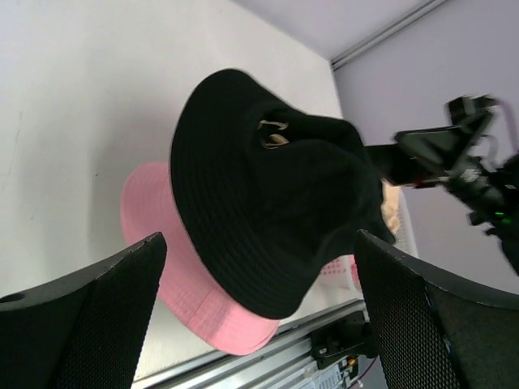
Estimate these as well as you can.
Q1. Which direction, left or right, should a viewer glance to move from the black hat at (278, 185) over to the pink hat at (190, 291) in this picture? Return JSON.
A1. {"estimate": "left"}

Q2. After rotating this photo by 180 degrees, is the black hat at (278, 185) to the right or left of the pink hat at (190, 291)? Return JSON.
A2. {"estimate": "left"}

